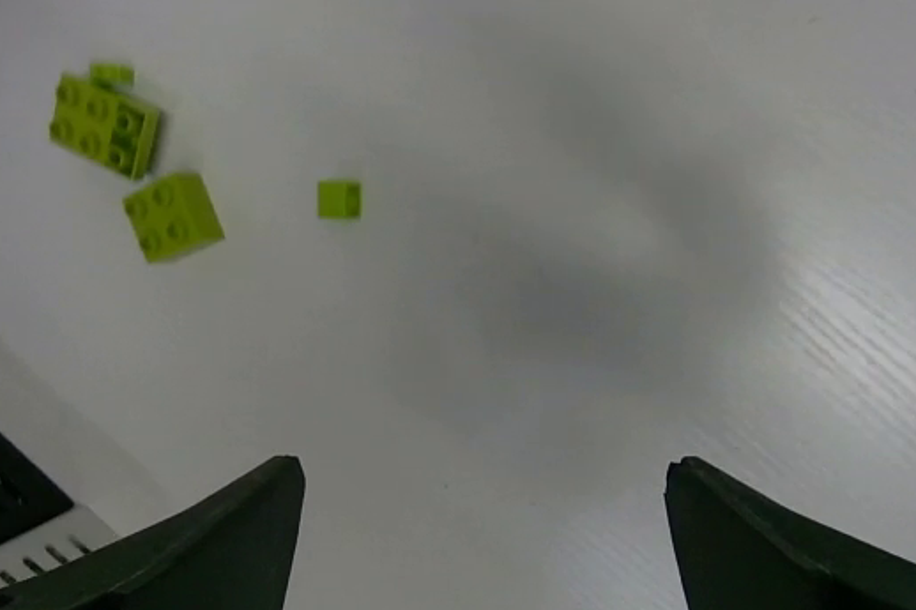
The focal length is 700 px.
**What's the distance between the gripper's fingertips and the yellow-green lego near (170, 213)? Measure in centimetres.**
23.0 centimetres

